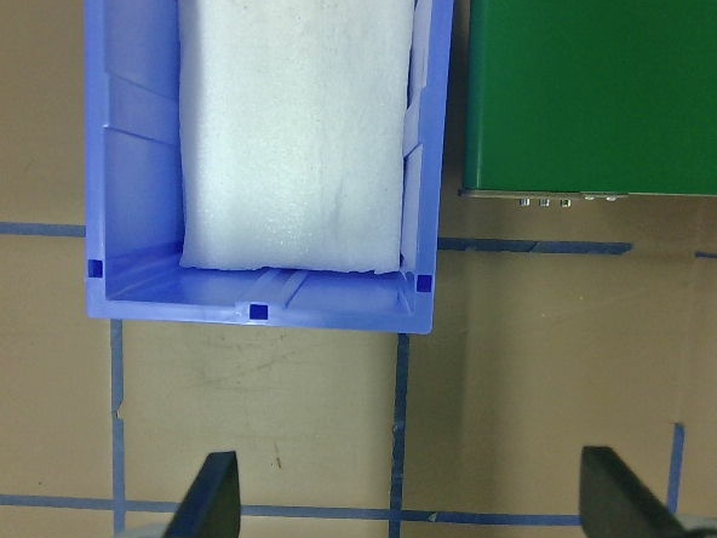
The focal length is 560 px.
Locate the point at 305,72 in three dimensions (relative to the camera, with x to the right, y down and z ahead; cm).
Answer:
(-3.8, -14.4, 40.9)

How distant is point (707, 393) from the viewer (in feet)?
1.56

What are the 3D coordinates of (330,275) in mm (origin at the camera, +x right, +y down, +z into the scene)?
(-22, 5, 431)

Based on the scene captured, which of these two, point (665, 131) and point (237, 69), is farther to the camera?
point (237, 69)

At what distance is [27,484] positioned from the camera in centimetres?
48.9

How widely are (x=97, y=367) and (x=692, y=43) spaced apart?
511 millimetres

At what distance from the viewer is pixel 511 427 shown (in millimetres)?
480

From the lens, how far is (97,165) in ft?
1.05

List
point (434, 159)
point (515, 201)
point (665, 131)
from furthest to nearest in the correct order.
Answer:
point (515, 201), point (665, 131), point (434, 159)

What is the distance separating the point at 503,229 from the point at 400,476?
0.749 feet

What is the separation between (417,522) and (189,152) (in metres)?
0.36

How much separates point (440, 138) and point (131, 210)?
197mm

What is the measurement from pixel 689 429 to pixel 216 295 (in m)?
0.41

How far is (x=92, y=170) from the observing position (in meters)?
0.32

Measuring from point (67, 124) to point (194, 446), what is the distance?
0.29 m

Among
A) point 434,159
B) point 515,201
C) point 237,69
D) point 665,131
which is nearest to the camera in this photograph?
point 434,159

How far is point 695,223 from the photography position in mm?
457

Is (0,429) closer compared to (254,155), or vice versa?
(254,155)

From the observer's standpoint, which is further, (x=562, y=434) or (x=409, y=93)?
(x=562, y=434)

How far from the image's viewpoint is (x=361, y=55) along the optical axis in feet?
1.34

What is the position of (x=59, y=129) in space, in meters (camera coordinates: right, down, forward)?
(-0.240, -0.112, 0.451)

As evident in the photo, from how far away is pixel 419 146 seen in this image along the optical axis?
32.7cm

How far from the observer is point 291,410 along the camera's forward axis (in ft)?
1.57
